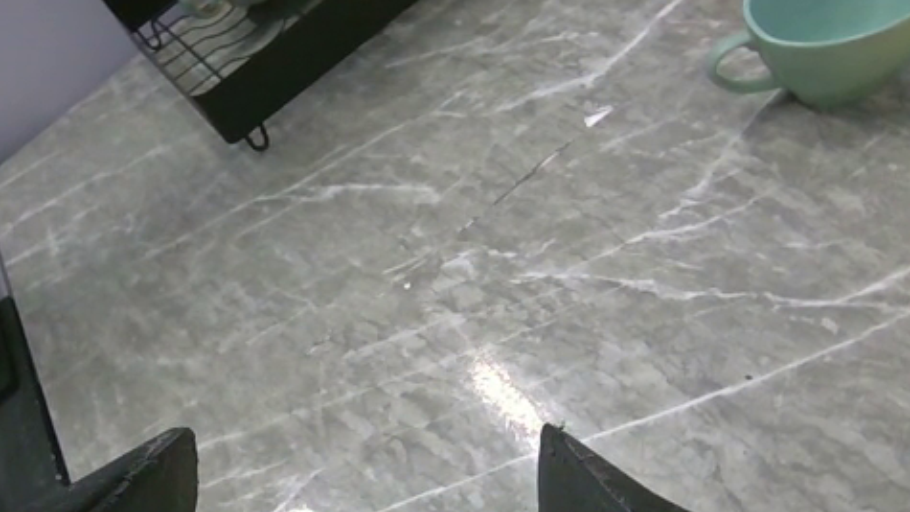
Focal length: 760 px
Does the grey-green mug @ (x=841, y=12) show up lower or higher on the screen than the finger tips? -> Higher
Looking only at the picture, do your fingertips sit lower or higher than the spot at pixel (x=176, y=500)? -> Higher
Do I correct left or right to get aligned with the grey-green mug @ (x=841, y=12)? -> Right
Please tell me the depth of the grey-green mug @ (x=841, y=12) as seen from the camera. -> Approximately 41.3cm
